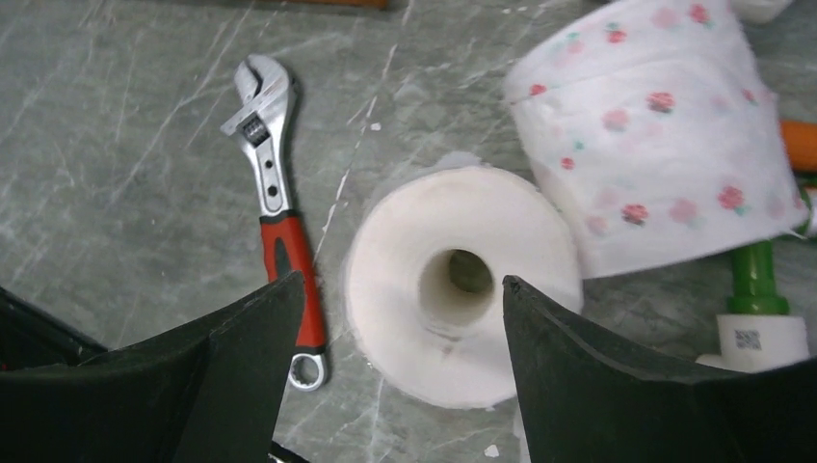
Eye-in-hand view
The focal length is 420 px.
Which side edge of the image is the plain white roll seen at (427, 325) not nearer to than the orange handle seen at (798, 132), left or right? right
If a plate must go to the right of both the plain white roll and the orange handle in the image, which one must it go beside, the orange handle or the plain white roll? the orange handle
Taking the top-left corner as the origin, which would have the maximum y pixel coordinate, the orange handle or the plain white roll? the plain white roll
